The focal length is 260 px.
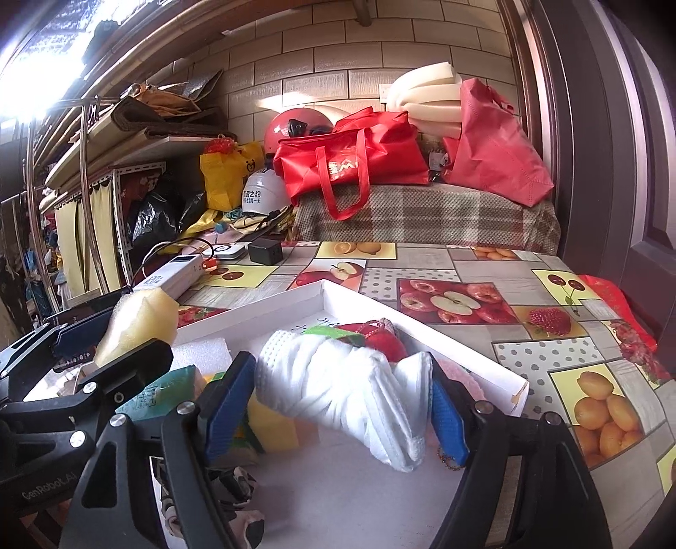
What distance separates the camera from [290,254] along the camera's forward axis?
1.732 ft

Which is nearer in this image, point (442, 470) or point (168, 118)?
point (442, 470)

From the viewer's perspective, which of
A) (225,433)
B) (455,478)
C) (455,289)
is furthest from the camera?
(455,289)

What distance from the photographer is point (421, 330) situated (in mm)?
206

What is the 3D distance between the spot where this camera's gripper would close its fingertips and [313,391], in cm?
3.0

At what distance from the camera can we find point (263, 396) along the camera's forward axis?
4.22 inches

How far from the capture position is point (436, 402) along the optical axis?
87 millimetres

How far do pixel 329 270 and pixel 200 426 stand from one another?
388 mm

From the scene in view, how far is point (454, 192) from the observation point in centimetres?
56.4

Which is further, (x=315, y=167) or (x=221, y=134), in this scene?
(x=221, y=134)

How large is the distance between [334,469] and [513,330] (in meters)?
0.25

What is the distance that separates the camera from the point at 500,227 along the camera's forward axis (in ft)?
1.74

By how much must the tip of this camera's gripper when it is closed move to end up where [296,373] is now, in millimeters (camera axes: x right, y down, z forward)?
(-17, 0, -24)

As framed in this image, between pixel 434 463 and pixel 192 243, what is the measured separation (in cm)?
102.6

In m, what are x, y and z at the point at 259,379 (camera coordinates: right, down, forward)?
(-0.034, 0.041, 0.108)

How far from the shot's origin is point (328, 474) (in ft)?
0.44

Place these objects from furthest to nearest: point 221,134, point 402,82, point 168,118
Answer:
point 221,134 > point 168,118 > point 402,82

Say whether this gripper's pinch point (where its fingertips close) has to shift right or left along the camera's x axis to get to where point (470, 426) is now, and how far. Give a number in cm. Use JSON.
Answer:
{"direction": "right", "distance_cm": 4.1}

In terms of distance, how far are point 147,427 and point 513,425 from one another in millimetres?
123

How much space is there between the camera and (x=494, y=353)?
0.23 metres

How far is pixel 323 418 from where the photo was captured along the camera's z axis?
0.10m

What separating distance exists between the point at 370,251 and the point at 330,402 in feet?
1.40

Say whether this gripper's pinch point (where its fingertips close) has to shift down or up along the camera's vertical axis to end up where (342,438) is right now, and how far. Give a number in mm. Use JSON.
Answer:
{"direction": "down", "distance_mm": 70}

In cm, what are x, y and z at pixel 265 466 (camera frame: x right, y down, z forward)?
(-4.6, 11.8, 13.8)

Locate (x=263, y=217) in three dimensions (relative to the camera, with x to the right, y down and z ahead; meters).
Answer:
(-0.229, -0.222, 0.799)

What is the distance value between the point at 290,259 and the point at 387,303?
0.25m
